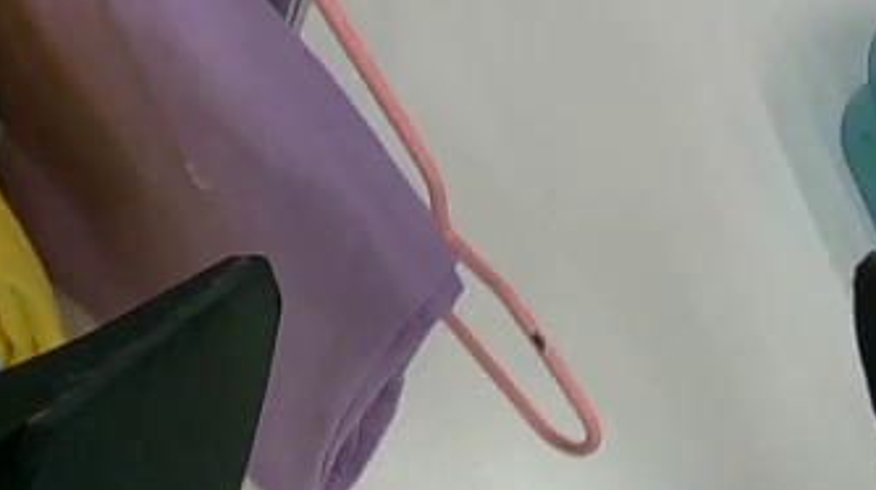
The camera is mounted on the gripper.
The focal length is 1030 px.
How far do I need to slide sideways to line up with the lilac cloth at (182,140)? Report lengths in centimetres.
It comes to 11.6 cm left.

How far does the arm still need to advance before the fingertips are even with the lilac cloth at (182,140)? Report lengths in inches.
Around 4.9 in forward.

